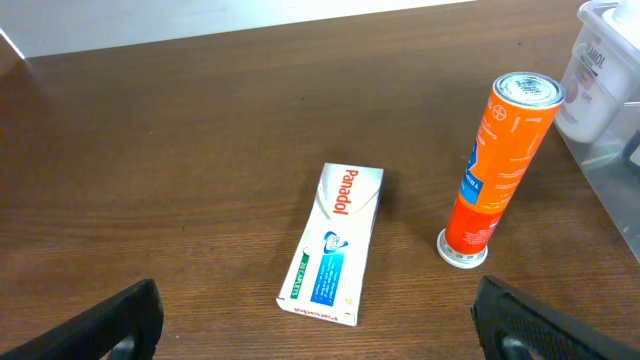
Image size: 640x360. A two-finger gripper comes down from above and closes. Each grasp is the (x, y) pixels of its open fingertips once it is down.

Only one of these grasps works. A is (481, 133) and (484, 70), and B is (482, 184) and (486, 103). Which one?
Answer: B

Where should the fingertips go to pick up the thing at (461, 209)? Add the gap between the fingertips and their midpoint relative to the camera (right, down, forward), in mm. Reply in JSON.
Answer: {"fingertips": [[450, 115], [568, 181]], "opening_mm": 64, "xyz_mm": [89, -18, 159]}

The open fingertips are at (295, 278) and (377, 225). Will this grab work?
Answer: No

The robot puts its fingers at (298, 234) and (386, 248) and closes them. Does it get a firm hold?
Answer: Yes

